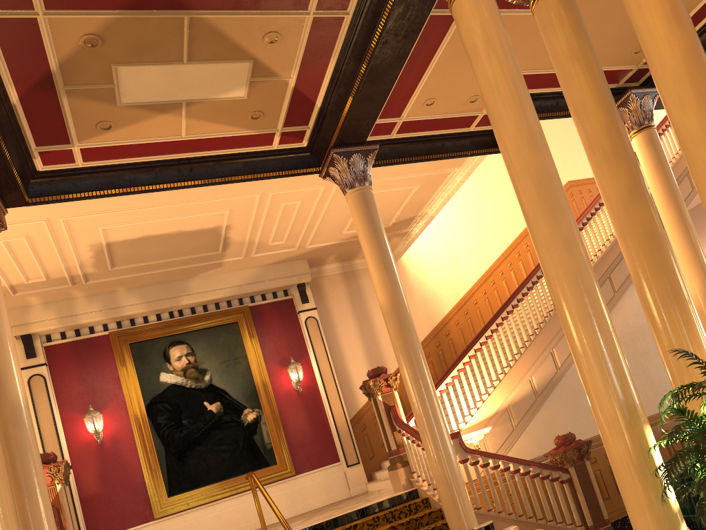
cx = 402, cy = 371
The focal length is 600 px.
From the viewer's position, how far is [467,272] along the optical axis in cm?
1405

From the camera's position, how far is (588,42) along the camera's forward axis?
4.98 meters

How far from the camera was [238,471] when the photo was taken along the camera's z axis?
36.1ft

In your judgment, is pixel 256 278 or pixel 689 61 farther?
pixel 256 278

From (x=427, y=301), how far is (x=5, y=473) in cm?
1102

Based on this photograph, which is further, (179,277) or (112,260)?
(179,277)

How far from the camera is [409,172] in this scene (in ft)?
32.0

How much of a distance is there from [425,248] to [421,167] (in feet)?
13.6

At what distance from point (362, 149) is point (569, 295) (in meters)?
4.28

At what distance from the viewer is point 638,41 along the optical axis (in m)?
4.36

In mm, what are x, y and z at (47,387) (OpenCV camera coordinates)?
(-5986, 264, 10171)

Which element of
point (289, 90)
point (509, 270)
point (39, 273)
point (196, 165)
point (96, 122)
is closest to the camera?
point (96, 122)

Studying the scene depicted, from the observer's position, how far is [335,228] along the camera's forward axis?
11.0 m

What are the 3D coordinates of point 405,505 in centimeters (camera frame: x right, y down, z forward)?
(9, 171, 769)

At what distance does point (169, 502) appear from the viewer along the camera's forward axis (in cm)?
1047

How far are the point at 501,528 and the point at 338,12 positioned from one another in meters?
5.86

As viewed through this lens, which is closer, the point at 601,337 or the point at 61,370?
the point at 601,337

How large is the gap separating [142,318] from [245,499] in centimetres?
389

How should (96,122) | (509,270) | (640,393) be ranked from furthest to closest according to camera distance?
(509,270), (640,393), (96,122)

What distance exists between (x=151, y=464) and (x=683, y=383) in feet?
29.2

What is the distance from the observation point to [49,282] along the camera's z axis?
9.52 meters

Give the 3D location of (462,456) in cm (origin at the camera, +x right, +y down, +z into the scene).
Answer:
(77, 103, 734)

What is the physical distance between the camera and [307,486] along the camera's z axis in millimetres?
11375
